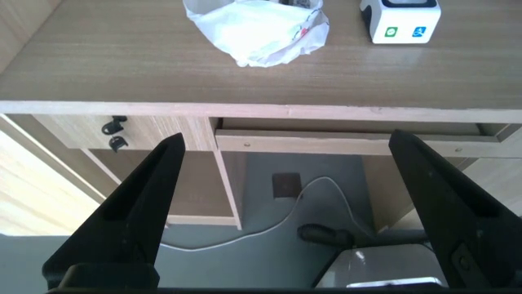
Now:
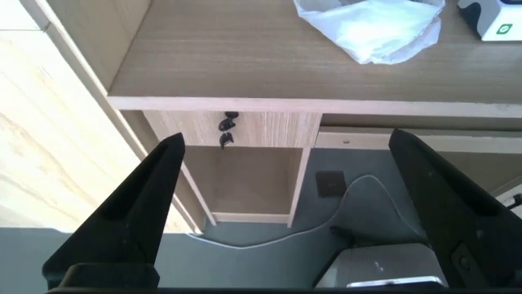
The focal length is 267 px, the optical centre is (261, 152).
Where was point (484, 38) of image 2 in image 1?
[374, 41]
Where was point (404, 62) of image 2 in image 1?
[287, 65]
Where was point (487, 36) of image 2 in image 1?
[376, 38]
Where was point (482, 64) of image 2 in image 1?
[369, 67]
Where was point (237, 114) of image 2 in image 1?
[126, 118]
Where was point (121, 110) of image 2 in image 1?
[9, 114]
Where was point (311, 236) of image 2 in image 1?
[260, 238]
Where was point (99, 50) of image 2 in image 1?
out of view
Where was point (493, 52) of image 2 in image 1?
[383, 55]
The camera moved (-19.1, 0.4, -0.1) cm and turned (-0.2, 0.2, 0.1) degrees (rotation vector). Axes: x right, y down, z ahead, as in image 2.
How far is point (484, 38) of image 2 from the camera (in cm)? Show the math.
In image 1: (374, 41)
Lens distortion: small
With the camera's turn undone = (374, 41) rotated by (0.2, -0.2, -0.1) degrees = (373, 40)
Disparity in x = 373 - 484 = -111 px
Pixels from centre = 373 - 261 = 112 px
Depth = (focal length * move right - pixels from centre * move ahead) / disparity = (267 * (-19.1) - 112 * (-0.1)) / (-111) = (-5099.7 - (-11.2)) / (-111) = -5088.5 / (-111) = 45.8 cm
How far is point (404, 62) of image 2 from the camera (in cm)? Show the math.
In image 1: (287, 65)
Lens distortion: small
With the camera's turn undone = (287, 65) rotated by (0.2, -0.2, -0.1) degrees = (286, 64)
Disparity in x = 286 - 404 = -118 px
Pixels from centre = 286 - 261 = 25 px
Depth = (focal length * move right - pixels from centre * move ahead) / disparity = (267 * (-19.1) - 25 * (-0.1)) / (-118) = (-5099.7 - (-2.5)) / (-118) = -5097.2 / (-118) = 43.2 cm
